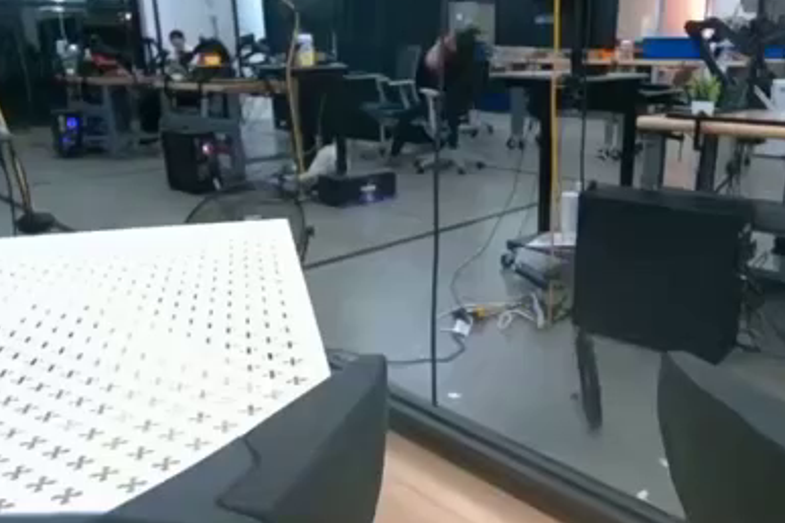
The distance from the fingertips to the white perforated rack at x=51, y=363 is 8.7 in.
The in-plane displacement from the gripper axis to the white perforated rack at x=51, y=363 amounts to 6.7 in to the left and 2.6 in down.
